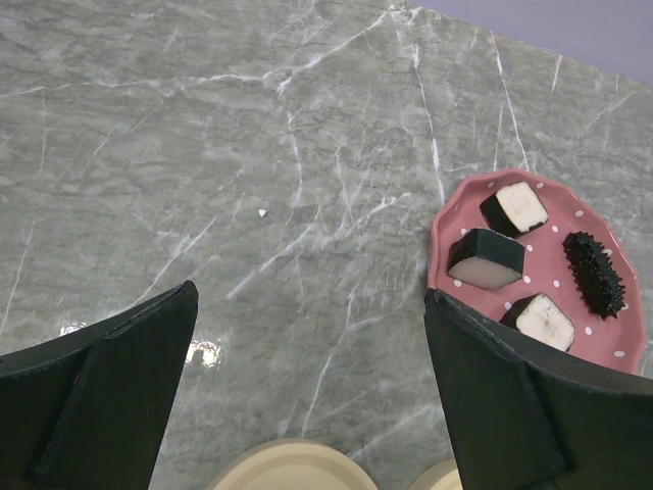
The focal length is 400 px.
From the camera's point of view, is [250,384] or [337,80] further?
[337,80]

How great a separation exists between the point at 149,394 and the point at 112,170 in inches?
8.11

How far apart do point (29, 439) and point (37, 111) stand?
278mm

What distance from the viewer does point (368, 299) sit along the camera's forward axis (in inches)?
11.31

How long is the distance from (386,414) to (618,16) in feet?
1.537

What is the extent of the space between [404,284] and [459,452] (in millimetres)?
193

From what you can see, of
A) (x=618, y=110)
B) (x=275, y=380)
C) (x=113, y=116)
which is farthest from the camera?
(x=618, y=110)

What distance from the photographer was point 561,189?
0.345 metres

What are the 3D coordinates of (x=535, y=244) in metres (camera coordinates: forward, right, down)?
(0.333, 0.177, -0.003)

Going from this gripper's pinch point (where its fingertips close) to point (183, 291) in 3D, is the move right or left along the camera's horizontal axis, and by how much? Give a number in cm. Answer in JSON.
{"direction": "left", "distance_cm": 4.3}

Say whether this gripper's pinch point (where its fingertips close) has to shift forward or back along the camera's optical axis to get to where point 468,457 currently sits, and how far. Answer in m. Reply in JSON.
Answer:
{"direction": "back", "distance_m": 0.046}

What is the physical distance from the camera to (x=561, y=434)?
0.204ft

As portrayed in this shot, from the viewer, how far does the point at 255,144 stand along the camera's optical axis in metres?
0.306

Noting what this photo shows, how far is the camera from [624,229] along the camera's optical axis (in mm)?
384

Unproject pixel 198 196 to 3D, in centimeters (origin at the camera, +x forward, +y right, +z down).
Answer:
(27.9, -8.9, -3.6)

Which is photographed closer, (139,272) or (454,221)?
(139,272)

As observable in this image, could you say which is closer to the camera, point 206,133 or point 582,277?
point 206,133

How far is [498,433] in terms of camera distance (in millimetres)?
85

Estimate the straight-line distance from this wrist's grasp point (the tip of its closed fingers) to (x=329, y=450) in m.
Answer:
0.127

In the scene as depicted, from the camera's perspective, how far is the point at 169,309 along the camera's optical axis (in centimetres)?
12.5

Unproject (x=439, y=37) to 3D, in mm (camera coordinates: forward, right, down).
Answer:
(406, 117, -216)

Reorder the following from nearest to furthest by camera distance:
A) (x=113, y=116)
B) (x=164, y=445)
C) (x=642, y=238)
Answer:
(x=164, y=445)
(x=113, y=116)
(x=642, y=238)

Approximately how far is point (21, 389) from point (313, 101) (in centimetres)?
30.9

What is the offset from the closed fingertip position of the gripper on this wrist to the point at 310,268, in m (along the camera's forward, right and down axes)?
(0.134, -0.004, -0.003)

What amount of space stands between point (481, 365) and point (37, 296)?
0.248m

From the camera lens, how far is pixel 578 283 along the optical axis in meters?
0.331

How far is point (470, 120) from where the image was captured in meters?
0.377
